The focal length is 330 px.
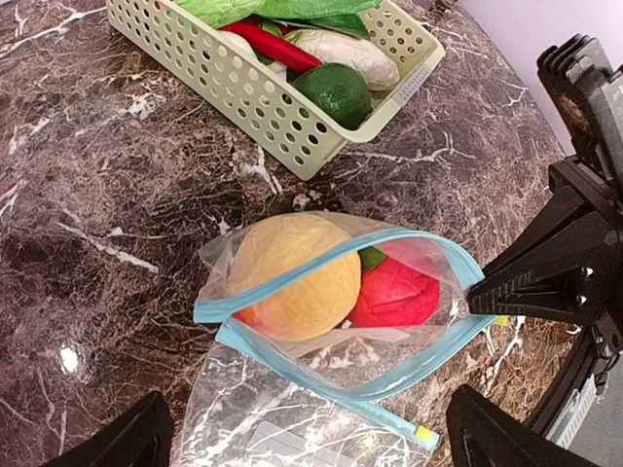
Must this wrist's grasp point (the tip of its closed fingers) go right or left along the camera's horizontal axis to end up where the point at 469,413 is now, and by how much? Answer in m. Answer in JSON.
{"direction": "right", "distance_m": 0.046}

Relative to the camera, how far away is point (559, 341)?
34.6 centimetres

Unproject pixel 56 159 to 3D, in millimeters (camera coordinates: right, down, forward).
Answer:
(-191, -59, 207)

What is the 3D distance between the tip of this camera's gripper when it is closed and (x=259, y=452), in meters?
0.146

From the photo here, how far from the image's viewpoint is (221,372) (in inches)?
8.17

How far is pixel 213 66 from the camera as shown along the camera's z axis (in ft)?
0.724

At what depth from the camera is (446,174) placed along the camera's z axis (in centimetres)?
34.4

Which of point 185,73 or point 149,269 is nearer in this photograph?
point 149,269

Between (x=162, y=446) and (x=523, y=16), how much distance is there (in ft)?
2.914

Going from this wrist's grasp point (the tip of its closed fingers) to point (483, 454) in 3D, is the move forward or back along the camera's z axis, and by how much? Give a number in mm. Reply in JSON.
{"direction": "back", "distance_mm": 20}

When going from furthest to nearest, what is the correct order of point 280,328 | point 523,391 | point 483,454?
point 523,391 → point 280,328 → point 483,454

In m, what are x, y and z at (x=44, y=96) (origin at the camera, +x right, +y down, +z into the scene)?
(-0.226, -0.121, 0.214)

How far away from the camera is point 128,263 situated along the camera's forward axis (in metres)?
0.208

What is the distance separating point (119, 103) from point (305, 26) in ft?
0.579

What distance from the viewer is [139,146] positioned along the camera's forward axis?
23.4 centimetres

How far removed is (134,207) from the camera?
0.723 feet

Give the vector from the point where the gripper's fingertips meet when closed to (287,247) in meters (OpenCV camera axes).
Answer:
(-0.010, -0.048, 0.076)

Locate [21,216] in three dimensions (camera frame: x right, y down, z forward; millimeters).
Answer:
(-207, -14, 186)

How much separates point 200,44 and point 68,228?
0.163 metres

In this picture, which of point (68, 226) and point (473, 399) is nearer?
point (473, 399)

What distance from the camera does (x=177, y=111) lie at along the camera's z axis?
0.254 metres

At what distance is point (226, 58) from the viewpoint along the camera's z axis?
0.205 m

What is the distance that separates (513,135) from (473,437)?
0.511 metres

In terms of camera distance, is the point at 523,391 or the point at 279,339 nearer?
the point at 279,339

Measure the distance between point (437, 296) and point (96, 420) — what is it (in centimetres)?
24.1

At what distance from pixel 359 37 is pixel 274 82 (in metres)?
0.137

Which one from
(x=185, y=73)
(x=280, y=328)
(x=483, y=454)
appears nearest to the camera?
(x=483, y=454)
